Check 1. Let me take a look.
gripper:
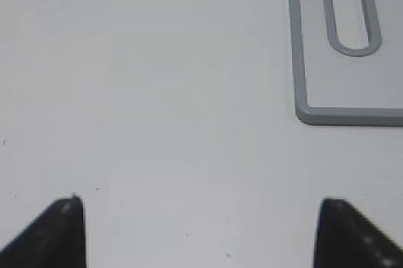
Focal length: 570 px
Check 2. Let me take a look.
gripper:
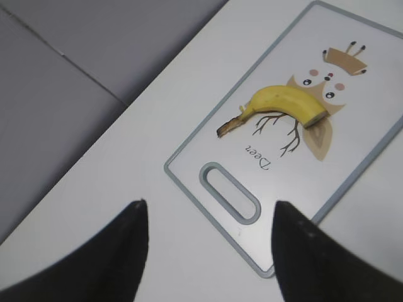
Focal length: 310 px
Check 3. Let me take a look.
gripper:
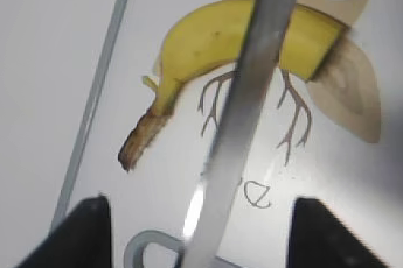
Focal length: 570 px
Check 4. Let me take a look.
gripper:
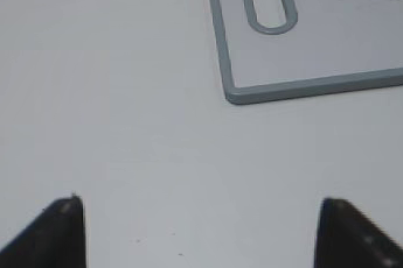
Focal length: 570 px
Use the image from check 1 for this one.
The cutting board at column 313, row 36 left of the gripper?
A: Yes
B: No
B: No
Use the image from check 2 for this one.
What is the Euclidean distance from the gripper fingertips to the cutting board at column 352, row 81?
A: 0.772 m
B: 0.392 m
B: 0.392 m
